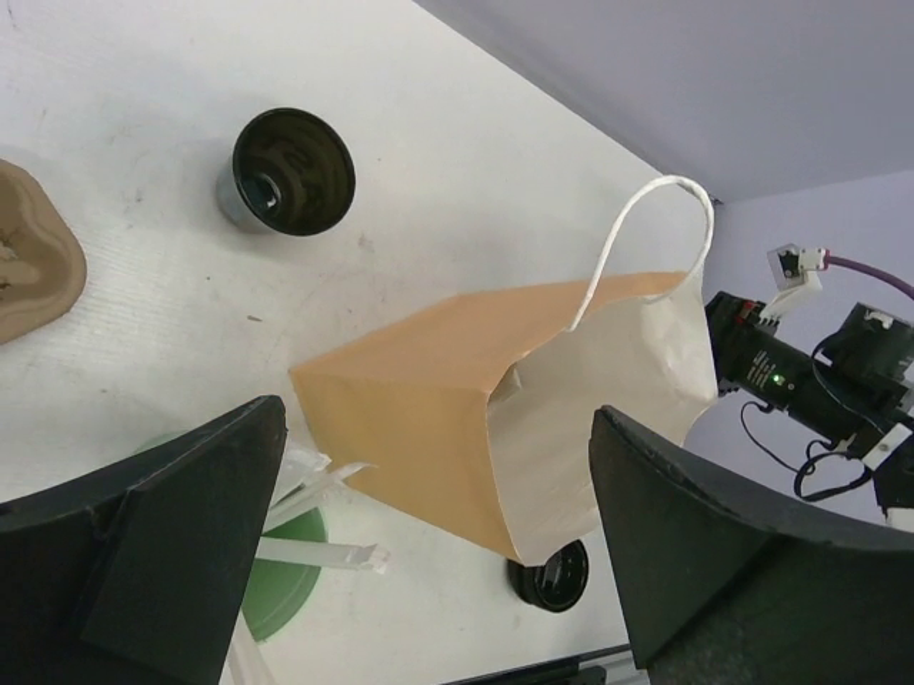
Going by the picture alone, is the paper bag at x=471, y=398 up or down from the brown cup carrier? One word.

down

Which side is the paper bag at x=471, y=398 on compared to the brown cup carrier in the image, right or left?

right

